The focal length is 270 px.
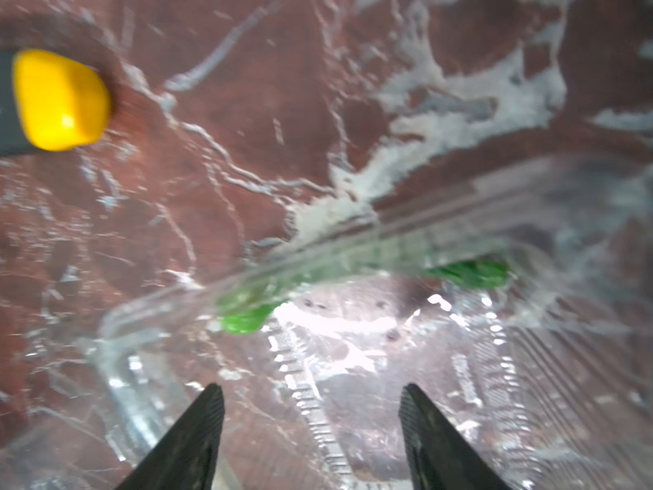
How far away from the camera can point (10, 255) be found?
0.154 metres

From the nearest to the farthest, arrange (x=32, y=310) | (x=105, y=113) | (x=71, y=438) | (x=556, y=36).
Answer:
(x=556, y=36), (x=105, y=113), (x=32, y=310), (x=71, y=438)

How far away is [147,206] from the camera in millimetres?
123

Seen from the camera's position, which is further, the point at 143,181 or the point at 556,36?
the point at 143,181

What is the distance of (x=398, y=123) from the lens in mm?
93

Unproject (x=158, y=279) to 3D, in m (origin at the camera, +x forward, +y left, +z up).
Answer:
(0.137, 0.087, -0.016)

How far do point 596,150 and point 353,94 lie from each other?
0.244 ft

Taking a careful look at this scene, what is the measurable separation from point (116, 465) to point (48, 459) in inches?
3.44

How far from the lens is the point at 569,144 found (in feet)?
0.285

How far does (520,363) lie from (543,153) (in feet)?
0.247

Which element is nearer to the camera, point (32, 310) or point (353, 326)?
point (353, 326)

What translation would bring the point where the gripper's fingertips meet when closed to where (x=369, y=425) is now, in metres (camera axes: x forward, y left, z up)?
(0.047, -0.027, -0.036)

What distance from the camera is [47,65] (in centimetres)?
9.1

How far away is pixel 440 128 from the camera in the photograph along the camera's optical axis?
0.091 meters

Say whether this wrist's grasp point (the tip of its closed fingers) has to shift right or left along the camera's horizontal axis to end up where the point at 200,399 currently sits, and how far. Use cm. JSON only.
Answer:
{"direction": "left", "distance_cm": 3.4}

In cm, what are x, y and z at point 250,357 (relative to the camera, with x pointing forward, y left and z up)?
(14.2, 4.0, -5.5)

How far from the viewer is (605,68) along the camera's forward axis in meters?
0.079

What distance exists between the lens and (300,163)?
0.103 meters

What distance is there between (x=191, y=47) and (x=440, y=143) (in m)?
0.094

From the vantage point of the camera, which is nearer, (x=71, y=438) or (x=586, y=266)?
(x=586, y=266)

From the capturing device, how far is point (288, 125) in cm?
10.0

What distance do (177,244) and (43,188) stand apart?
7.9 centimetres

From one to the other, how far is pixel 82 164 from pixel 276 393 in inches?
5.65

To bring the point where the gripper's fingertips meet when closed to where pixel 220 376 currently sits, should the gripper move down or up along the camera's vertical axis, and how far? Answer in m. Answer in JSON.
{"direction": "down", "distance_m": 0.020}

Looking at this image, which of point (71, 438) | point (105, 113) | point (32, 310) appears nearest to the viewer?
point (105, 113)

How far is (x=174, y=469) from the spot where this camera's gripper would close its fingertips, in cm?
4.5

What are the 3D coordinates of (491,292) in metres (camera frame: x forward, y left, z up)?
(0.107, -0.061, -0.016)
